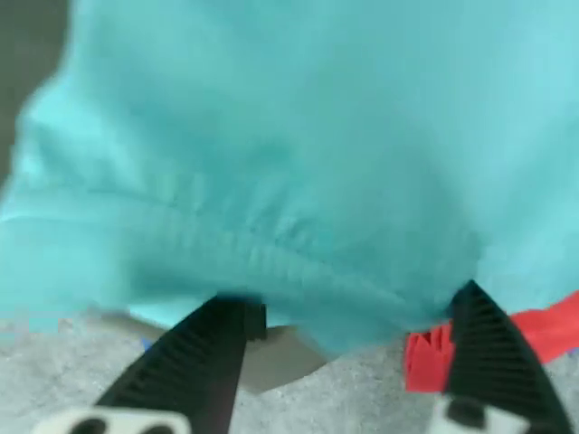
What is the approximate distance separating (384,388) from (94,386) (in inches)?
5.79

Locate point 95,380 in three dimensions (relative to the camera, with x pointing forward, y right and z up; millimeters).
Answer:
(212, -95, -85)

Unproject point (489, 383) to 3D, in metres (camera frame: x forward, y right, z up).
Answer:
(0.083, 0.042, -0.034)

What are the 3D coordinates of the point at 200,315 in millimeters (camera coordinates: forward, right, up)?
(110, -22, -27)

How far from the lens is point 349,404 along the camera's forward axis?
0.690 ft

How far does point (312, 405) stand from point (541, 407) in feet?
0.510

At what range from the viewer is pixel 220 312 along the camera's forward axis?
0.370 feet

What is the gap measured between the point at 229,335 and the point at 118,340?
12.3cm

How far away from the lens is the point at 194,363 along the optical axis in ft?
0.302

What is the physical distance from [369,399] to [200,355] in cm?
14.2

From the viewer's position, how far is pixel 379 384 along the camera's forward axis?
0.664 feet

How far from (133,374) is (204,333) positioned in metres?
0.020

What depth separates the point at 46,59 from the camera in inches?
5.69

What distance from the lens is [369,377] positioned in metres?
0.201

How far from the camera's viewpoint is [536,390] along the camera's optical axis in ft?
0.259

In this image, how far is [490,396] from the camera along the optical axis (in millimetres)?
80

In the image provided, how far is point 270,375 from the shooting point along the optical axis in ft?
0.671
